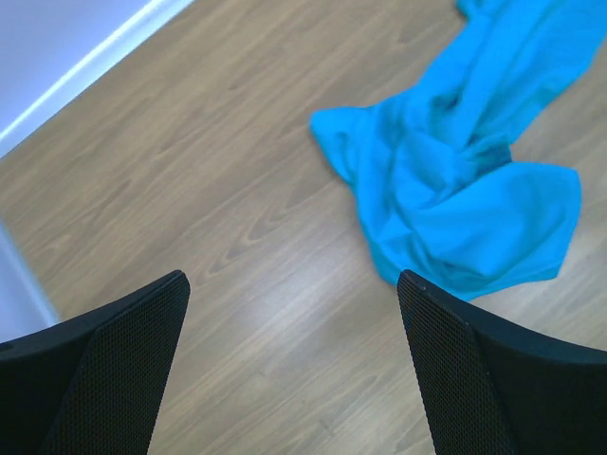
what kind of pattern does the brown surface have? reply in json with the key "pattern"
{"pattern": "wood grain"}

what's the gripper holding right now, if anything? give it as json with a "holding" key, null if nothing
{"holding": null}

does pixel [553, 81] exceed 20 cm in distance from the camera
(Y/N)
Y.

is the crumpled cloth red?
no, it's bright blue

